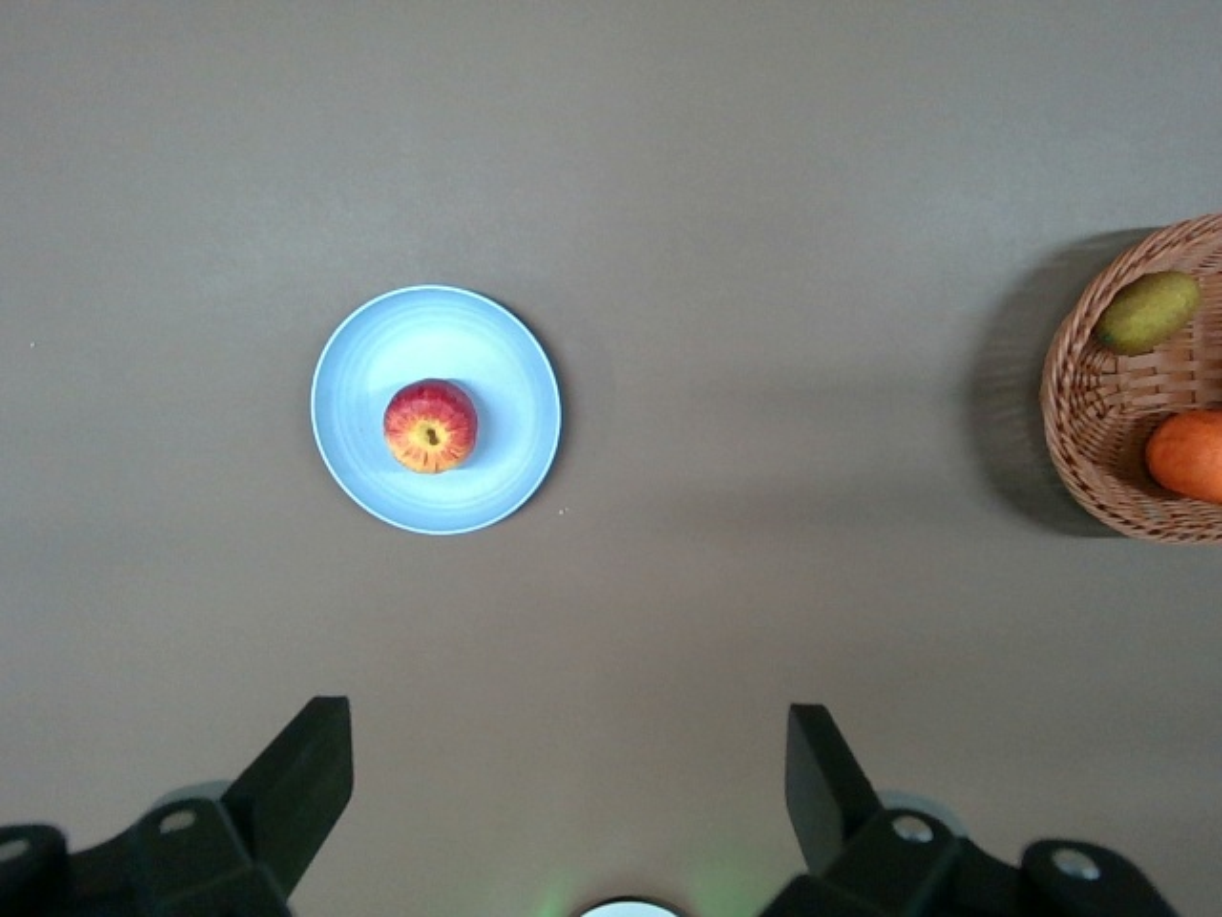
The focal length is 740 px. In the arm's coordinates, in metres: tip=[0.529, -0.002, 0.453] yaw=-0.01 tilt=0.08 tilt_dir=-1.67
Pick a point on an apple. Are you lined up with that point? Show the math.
Apple: at (434, 425)
Where the gripper would land: (608, 449)
Gap right in the image: about -0.126 m
Gap up in the image: about 0.030 m
Image right, in the arm's axes = (cos(yaw), sin(yaw)) = (cos(-0.01), sin(-0.01)) = (1.000, -0.010)
Image up, in the arm's axes = (-sin(yaw), cos(yaw)) = (0.010, 1.000)
Move = gap right * image right + gap up * image up = -0.126 * (1.000, -0.010) + 0.030 * (0.010, 1.000) = (-0.126, 0.031) m
Target = tip + move = (0.529, -0.002) + (-0.126, 0.031) = (0.403, 0.029) m
Distance to move = sqrt((-0.126)^2 + 0.031^2) = 0.130 m
Lined up (within 0.02 m)? 0.130 >= 0.02, so no
